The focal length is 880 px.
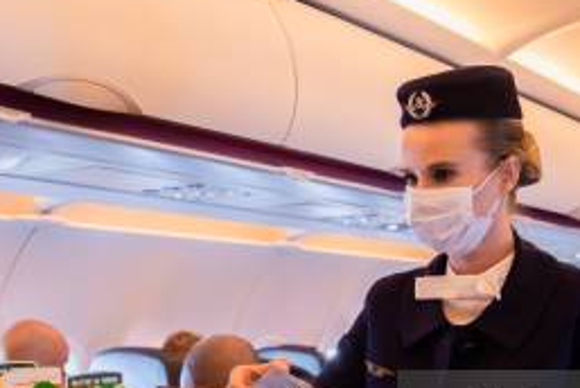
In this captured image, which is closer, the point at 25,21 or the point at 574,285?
the point at 574,285

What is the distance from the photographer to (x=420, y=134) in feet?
6.72

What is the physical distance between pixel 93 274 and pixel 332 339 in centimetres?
330

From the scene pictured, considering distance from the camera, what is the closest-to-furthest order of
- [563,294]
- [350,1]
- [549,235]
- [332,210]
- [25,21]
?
[563,294], [25,21], [350,1], [332,210], [549,235]

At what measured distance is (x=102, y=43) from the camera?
2689 mm

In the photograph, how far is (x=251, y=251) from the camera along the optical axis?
6.88 meters

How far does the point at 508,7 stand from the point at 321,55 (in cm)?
113

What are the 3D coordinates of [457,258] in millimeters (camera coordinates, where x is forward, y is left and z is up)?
(2052, -390, -152)

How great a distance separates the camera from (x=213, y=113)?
312 cm

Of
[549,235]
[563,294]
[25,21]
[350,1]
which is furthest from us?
[549,235]

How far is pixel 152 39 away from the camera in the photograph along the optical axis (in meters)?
2.83

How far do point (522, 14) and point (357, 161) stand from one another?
1118mm

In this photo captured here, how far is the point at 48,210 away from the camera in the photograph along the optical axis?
5.29 metres

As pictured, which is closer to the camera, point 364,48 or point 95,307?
point 364,48

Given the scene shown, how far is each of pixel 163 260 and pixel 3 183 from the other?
2147mm

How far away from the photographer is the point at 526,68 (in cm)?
496

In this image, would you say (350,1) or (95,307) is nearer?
(350,1)

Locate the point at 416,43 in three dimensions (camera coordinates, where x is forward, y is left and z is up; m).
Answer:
(4.22, -0.59, 0.70)

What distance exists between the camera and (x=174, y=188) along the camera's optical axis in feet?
13.9

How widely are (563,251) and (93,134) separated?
580 centimetres

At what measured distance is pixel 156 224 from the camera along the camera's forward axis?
6033mm

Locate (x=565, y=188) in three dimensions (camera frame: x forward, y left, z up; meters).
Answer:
(5.52, -1.71, 0.03)

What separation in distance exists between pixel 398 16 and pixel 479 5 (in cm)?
45
